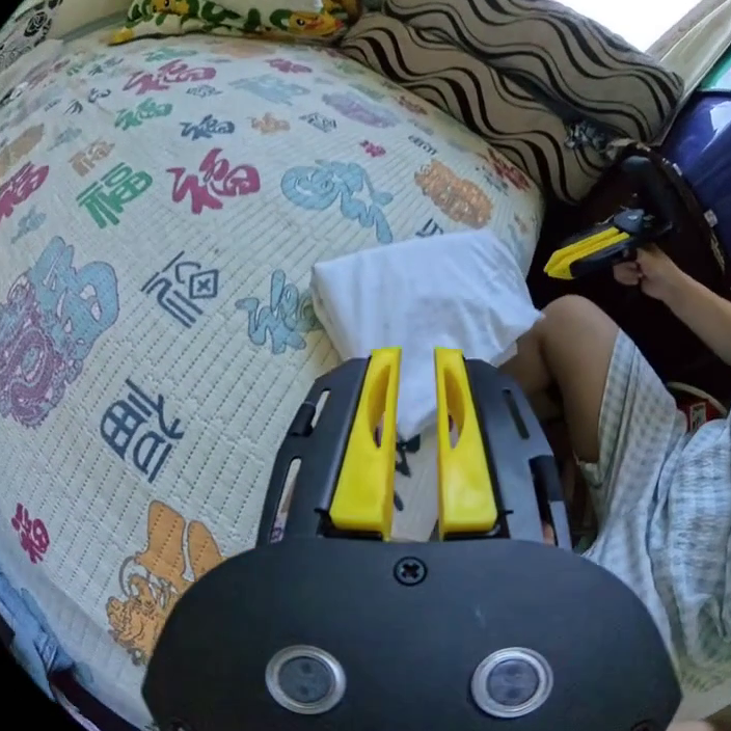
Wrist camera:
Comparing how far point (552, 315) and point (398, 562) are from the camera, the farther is point (552, 315).
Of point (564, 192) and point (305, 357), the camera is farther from point (564, 192).
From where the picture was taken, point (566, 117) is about 53.6 cm away.
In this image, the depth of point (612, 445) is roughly 31.5 cm.
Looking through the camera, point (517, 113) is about 57.6 cm away.
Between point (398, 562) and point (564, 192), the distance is 102.9 cm.
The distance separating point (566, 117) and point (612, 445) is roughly 94.6 cm.
